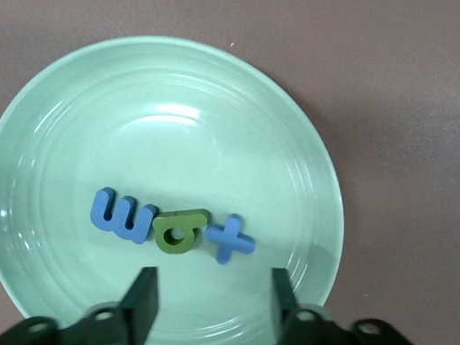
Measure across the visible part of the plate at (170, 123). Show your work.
Actual size: about 19.5 cm
Edge pixels: (4, 114), (325, 297)
Apparent size = sqrt((325 - 4)^2 + (297 - 114)^2) = 369 px
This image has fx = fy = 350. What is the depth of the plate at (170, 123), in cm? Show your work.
Distance = focal length * actual size / apparent size = 350 * 19.5 / 369 = 18.5 cm
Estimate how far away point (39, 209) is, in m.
0.20
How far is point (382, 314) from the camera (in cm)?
21.1
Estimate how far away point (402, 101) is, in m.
0.19
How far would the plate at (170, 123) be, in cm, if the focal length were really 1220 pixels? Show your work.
Distance = focal length * actual size / apparent size = 1220 * 19.5 / 369 = 64.5 cm
